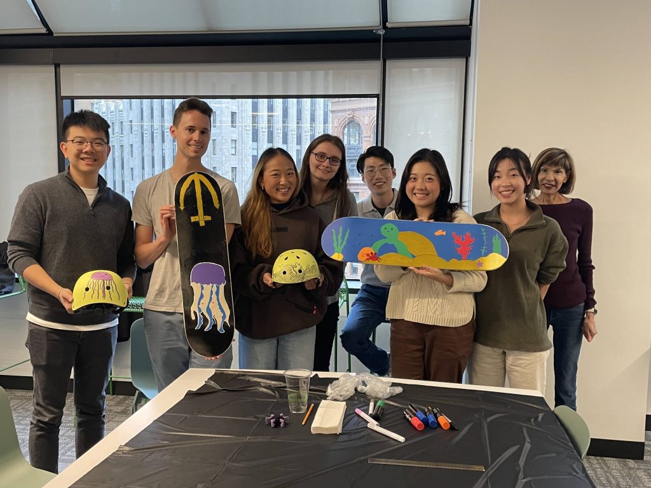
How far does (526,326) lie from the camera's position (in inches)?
79.7

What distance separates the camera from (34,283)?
1.96 m

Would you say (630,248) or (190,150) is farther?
(630,248)

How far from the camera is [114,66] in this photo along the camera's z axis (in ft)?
11.3

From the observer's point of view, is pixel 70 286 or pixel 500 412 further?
pixel 70 286

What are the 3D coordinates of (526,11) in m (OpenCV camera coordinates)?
(1.01, -1.16, 2.64)

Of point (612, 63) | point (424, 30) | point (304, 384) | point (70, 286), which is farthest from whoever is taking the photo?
point (424, 30)

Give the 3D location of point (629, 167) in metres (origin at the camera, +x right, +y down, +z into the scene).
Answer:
(1.54, -0.39, 2.67)

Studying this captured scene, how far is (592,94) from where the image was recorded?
8.73 ft

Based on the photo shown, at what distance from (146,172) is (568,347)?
283cm

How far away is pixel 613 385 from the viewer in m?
2.80

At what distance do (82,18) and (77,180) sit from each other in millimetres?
1836

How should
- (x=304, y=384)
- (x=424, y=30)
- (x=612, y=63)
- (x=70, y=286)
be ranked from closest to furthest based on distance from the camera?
(x=304, y=384) < (x=70, y=286) < (x=612, y=63) < (x=424, y=30)

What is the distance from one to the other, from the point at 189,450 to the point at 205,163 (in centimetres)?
257

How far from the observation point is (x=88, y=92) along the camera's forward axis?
3482 millimetres

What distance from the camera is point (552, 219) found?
6.96 ft

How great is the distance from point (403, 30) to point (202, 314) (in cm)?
216

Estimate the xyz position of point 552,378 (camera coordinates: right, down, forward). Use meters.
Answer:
(1.21, 0.71, 2.81)

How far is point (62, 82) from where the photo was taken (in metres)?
3.50

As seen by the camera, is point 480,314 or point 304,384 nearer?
point 304,384

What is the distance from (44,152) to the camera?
3.58 meters

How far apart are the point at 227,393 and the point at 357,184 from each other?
211cm

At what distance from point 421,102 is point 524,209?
1.36m
